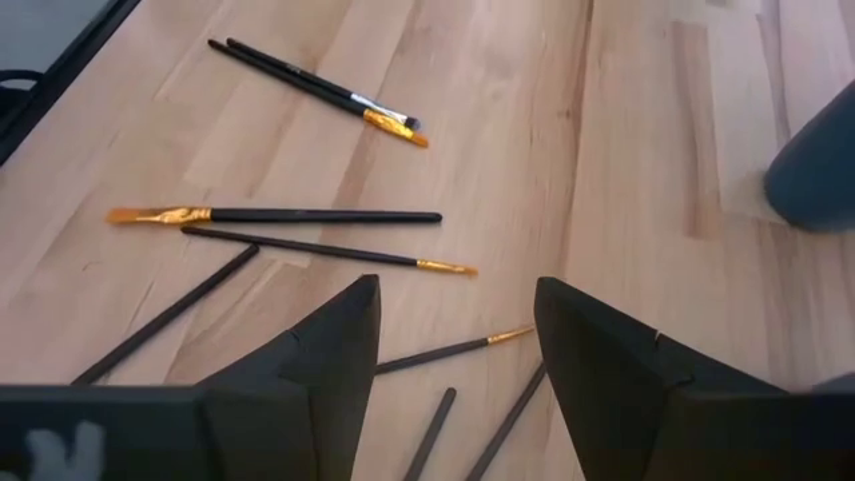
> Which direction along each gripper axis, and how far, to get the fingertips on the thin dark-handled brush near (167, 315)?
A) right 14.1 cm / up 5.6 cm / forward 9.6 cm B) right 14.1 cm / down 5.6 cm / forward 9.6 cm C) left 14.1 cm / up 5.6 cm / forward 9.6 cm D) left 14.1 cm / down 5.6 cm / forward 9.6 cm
D)
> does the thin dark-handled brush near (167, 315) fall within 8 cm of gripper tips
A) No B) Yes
A)
